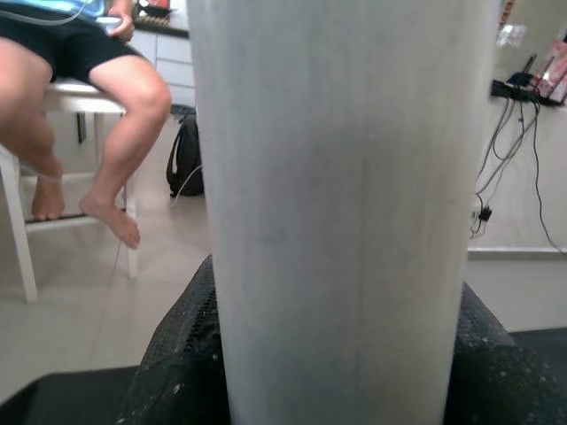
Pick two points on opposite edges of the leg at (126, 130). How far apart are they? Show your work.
Real size ≈ 52.2 cm
Endpoints: (119, 237), (132, 55)
Size in the image = sqrt((132 - 119)^2 + (237 - 55)^2) = 182 px
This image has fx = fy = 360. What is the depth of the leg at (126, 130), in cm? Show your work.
Depth = focal length * real size / size in the image = 360 * 52.2 / 182 = 103.3 cm
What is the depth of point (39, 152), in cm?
88.7
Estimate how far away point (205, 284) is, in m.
0.07
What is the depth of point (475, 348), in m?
0.06
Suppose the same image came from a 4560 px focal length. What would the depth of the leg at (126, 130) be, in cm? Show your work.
Depth = focal length * real size / size in the image = 4560 * 52.2 / 182 = 1307.9 cm
